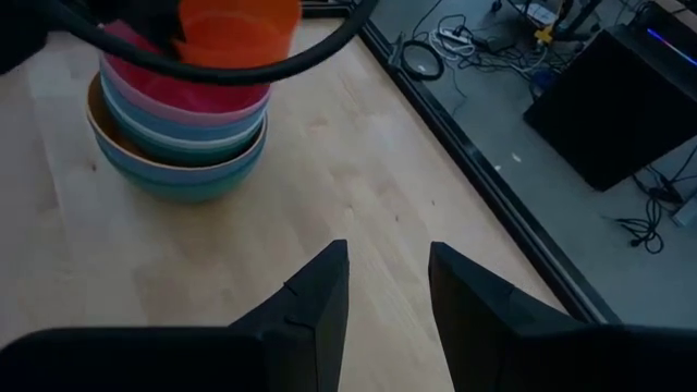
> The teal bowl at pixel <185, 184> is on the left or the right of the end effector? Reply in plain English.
Relative to my fingers, the teal bowl at pixel <185, 184> is on my left.
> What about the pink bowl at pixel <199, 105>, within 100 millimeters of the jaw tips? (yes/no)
No
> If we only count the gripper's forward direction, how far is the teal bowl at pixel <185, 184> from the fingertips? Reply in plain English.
Only counting the approach direction, the teal bowl at pixel <185, 184> is forward of the fingertip plane by 231 millimeters.
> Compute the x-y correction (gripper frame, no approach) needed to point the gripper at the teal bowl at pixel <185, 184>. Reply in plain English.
To center the teal bowl at pixel <185, 184> on the tool axis, the gripper moves 173 millimeters to the left and 54 millimeters down.
